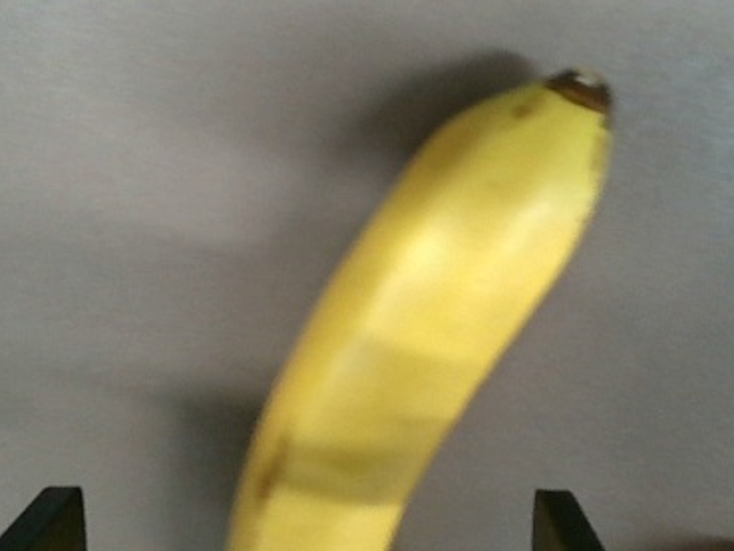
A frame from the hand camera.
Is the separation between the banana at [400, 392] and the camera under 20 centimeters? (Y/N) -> Y
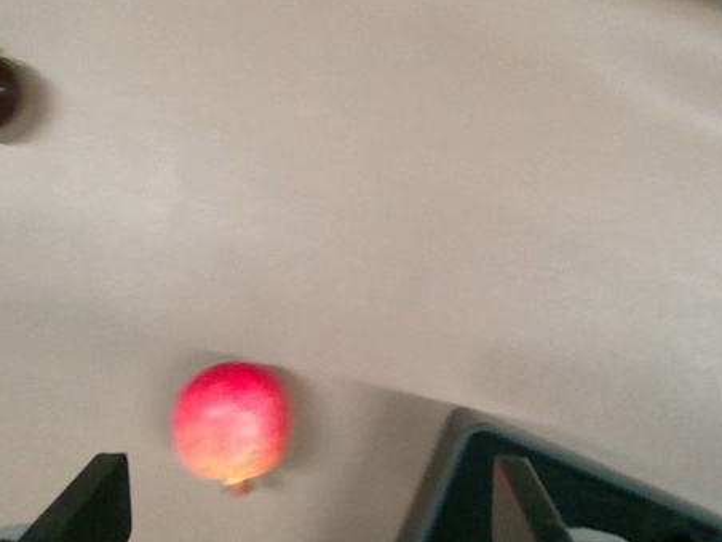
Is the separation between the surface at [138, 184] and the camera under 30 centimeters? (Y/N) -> N
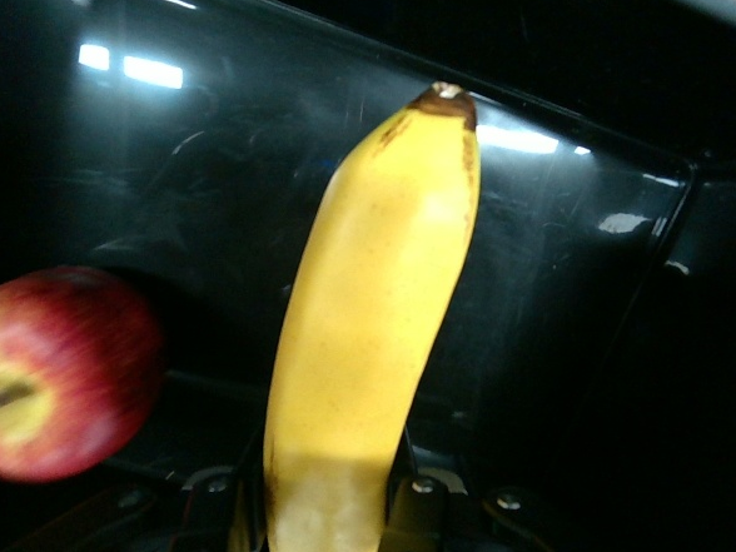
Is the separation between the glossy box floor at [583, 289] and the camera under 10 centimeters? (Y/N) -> N
